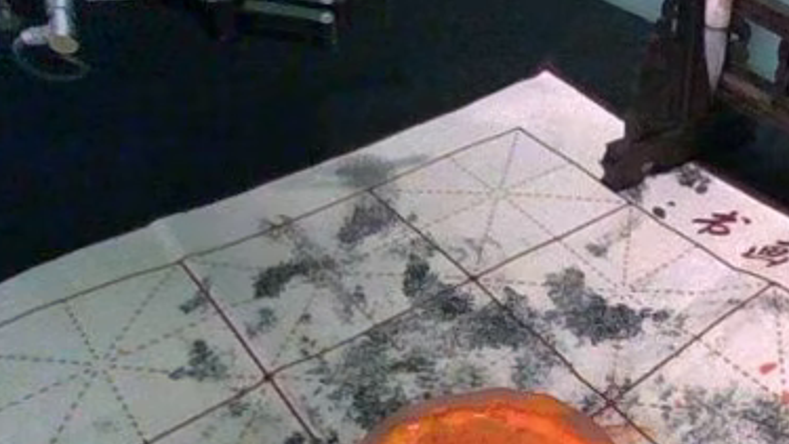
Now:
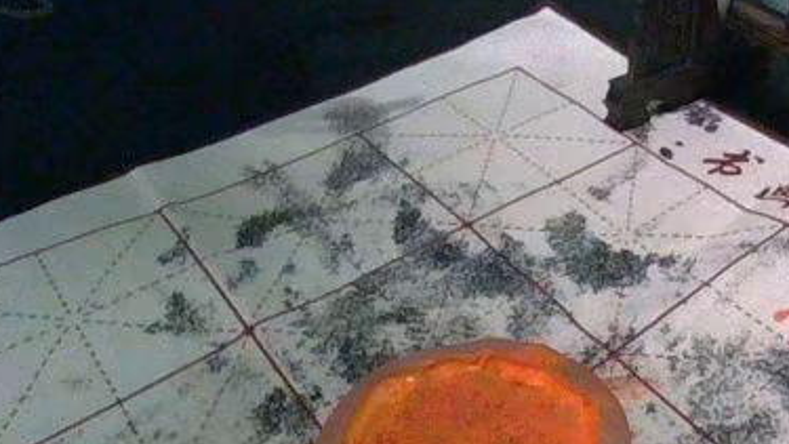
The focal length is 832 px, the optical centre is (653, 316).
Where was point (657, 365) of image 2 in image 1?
[651, 413]
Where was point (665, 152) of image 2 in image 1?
[658, 212]
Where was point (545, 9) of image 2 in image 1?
[545, 72]
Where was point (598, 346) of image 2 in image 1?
[597, 395]
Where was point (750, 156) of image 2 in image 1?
[737, 217]
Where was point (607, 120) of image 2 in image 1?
[603, 181]
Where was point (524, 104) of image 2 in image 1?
[526, 163]
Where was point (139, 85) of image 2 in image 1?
[158, 138]
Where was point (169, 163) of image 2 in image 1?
[188, 214]
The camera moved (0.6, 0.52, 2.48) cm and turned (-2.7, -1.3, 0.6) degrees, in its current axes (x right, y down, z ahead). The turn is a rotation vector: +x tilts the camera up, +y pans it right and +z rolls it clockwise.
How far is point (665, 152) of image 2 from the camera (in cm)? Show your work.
Same point in image 1: (658, 212)
Lens distortion: small
With the camera's turn undone = (658, 212) rotated by (2.7, 1.3, -0.6) degrees = (676, 172)
Shift in y = 172 - 152 = 20 px
Pixels from centre = 172 - 316 = -144 px
Depth = (focal length * move down - pixels from centre * move ahead) / shift = (832 * 0.52 - (-144) * 2.48) / 20 = (432.64 - (-357.12)) / 20 = 789.76 / 20 = 39.5 cm
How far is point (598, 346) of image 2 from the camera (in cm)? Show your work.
Same point in image 1: (597, 395)
Lens distortion: small
With the camera's turn undone = (597, 395) rotated by (2.7, 1.3, -0.6) degrees = (617, 356)
Shift in x = 617 - 598 = 19 px
Pixels from centre = 617 - 653 = -36 px
Depth = (focal length * move right - pixels from centre * move ahead) / shift = (832 * 0.6 - (-36) * 2.48) / 19 = (499.2 - (-89.28)) / 19 = 588.48 / 19 = 31.0 cm
